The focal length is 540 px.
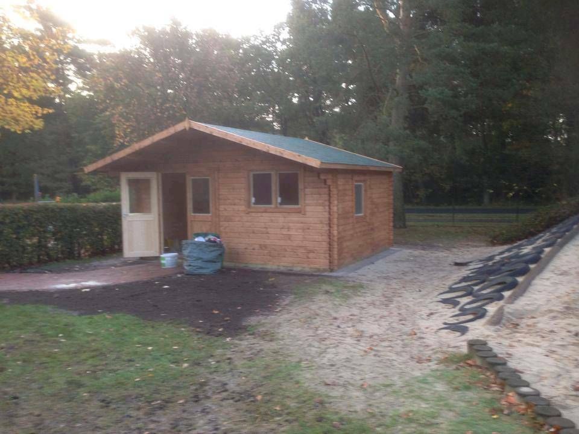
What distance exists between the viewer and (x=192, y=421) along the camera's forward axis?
15.3 feet

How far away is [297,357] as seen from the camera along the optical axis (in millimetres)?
6316

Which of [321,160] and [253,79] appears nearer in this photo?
[321,160]

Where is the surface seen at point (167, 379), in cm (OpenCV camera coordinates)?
(-125, 168, 558)

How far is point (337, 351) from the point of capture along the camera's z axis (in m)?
6.49

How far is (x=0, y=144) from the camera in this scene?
1444 inches

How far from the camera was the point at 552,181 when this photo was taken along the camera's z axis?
92.1ft

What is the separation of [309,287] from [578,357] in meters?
5.28

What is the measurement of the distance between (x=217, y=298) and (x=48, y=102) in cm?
3461

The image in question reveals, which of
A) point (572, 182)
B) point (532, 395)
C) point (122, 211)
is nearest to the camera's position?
point (532, 395)

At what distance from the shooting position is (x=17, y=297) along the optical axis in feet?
29.4

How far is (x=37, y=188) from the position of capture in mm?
24781

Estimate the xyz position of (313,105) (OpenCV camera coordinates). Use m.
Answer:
(1.23, -5.61, 27.23)

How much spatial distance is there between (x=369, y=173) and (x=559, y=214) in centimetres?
737

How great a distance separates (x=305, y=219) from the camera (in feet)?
38.2

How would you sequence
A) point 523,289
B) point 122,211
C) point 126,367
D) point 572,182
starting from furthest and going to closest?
1. point 572,182
2. point 122,211
3. point 523,289
4. point 126,367

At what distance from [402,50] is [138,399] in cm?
1835

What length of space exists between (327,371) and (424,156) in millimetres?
18192

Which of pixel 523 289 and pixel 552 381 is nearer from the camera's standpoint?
pixel 552 381

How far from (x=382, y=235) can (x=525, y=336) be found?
9228 millimetres

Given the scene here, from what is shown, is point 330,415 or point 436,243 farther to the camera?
point 436,243

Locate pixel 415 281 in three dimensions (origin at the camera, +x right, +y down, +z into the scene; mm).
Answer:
(2628, 1336, 11242)

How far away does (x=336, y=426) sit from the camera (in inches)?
174
